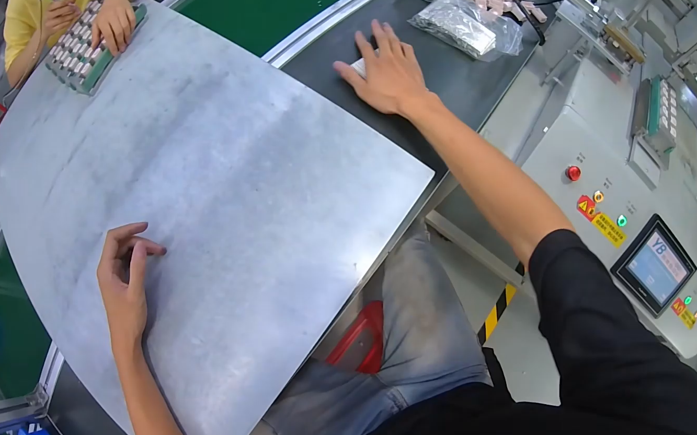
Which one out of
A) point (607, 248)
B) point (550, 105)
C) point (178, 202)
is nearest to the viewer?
point (178, 202)

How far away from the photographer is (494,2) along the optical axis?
50.4 centimetres

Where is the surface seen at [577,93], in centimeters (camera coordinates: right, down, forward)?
(38.7, -21.6, 41.8)

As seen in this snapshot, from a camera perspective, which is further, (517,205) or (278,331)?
(278,331)

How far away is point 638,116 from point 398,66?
46.8cm

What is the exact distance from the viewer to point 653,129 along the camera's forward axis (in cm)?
33.7

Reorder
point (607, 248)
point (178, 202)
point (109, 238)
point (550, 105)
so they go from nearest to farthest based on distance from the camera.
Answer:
point (109, 238) → point (178, 202) → point (607, 248) → point (550, 105)

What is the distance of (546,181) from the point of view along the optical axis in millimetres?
443

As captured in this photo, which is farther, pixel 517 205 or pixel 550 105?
pixel 550 105

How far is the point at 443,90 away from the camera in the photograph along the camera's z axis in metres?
0.508

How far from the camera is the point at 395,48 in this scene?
428 mm

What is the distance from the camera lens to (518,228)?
0.297 meters

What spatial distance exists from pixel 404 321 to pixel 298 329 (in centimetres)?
29.7

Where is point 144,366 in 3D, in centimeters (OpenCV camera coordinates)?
(-24.6, 17.2, 29.0)

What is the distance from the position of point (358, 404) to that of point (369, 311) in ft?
1.616

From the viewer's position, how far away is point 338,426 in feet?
1.505

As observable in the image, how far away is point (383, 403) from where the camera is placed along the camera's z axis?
0.472 m

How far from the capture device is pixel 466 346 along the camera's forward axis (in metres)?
0.536

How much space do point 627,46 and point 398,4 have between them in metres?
0.450

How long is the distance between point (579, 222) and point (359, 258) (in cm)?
38.4

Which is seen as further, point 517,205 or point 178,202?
point 178,202

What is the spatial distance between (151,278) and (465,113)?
539 mm

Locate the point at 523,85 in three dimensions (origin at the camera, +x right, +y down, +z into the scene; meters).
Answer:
(0.388, -0.300, 0.601)
